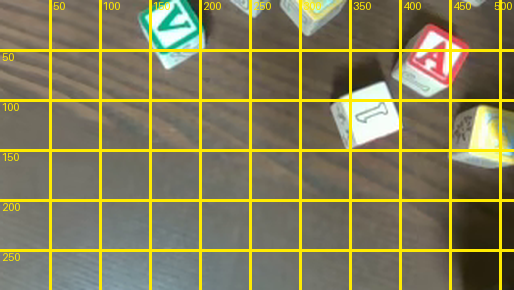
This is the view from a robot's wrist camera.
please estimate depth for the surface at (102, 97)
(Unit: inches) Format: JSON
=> {"value_in": 13.3}
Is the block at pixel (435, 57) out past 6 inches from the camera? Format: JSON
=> {"value": true}
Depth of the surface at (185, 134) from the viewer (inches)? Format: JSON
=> {"value_in": 13.3}
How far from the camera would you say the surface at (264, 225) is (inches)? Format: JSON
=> {"value_in": 13.1}
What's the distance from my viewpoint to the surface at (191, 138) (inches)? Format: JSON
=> {"value_in": 13.3}
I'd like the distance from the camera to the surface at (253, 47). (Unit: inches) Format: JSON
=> {"value_in": 13.7}
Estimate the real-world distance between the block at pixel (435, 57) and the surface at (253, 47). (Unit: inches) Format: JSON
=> {"value_in": 4.4}
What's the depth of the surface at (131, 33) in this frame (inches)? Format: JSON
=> {"value_in": 13.5}
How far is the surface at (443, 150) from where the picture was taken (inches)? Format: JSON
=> {"value_in": 13.7}
